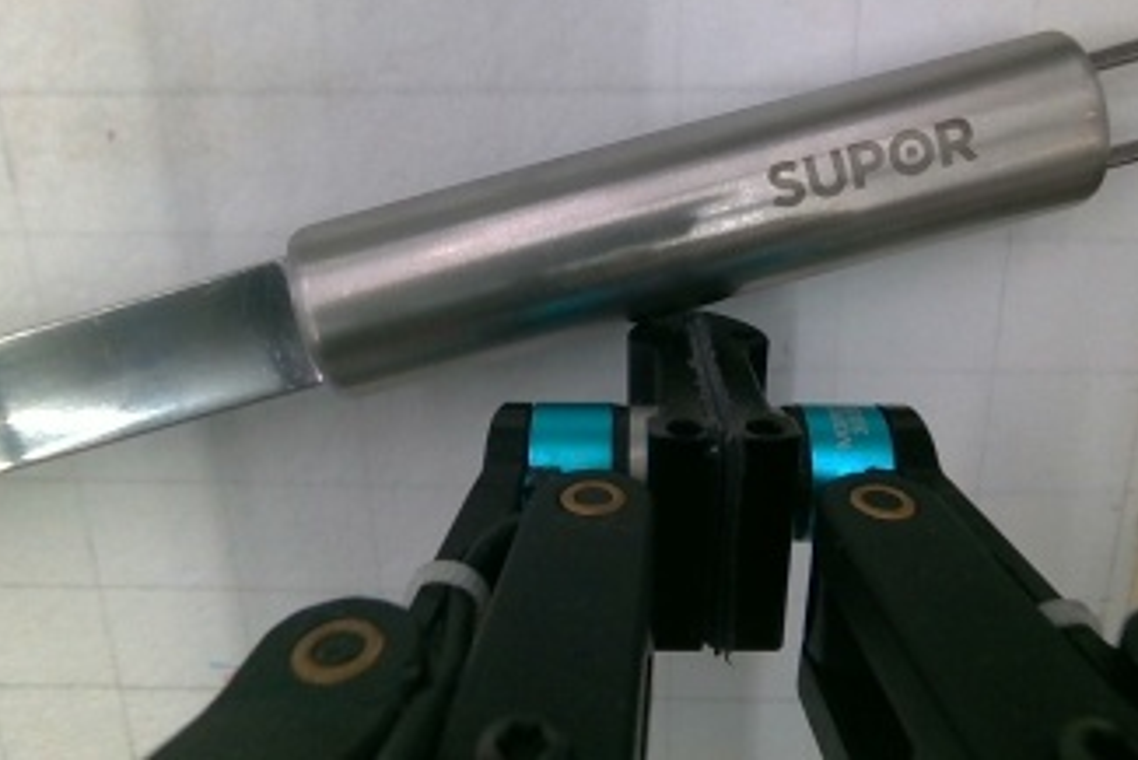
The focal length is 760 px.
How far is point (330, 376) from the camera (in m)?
0.097
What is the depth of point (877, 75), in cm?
9.9
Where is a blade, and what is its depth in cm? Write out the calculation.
Location: (138, 365)
Endpoints: (65, 323), (98, 441)
Apparent size = √((98 − 65)² + (441 − 323)²) = 123 px
Real size ≈ 1.7 cm
Distance = focal length × real size / apparent size = 760 × 1.7 / 123 = 10.5 cm
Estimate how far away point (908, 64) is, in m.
0.103
